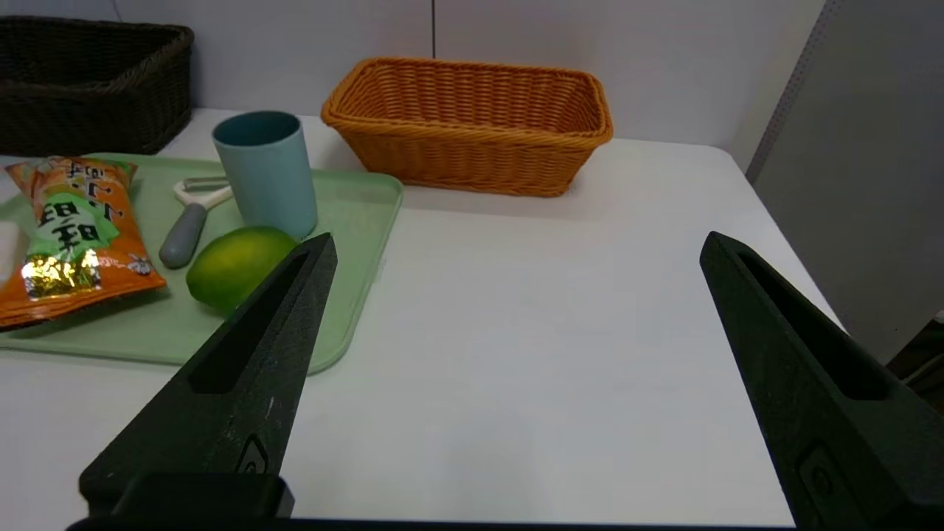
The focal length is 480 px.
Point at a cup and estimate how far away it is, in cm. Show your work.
Pixel: (276, 189)
Opposite edges: (230, 185), (310, 168)
Size in the image = √((310 - 230)² + (185 - 168)²) = 82 px
Real size ≈ 6.7 cm
Depth = focal length · real size / size in the image = 480 · 6.7 / 82 = 39.2 cm
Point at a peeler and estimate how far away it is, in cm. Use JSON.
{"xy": [178, 248], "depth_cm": 40.6}
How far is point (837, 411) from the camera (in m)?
0.069
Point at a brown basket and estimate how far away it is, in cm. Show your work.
Pixel: (476, 152)
Opposite edges: (321, 115), (611, 137)
Size in the image = √((611 - 321)² + (137 - 115)²) = 291 px
Real size ≈ 27.9 cm
Depth = focal length · real size / size in the image = 480 · 27.9 / 291 = 46.0 cm
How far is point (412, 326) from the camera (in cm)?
37.8
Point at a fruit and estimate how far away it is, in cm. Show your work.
Pixel: (240, 257)
Opposite edges: (199, 301), (268, 227)
Size in the image = √((268 - 199)² + (301 - 227)²) = 101 px
Real size ≈ 7.2 cm
Depth = focal length · real size / size in the image = 480 · 7.2 / 101 = 34.2 cm
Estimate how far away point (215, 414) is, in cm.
6.7
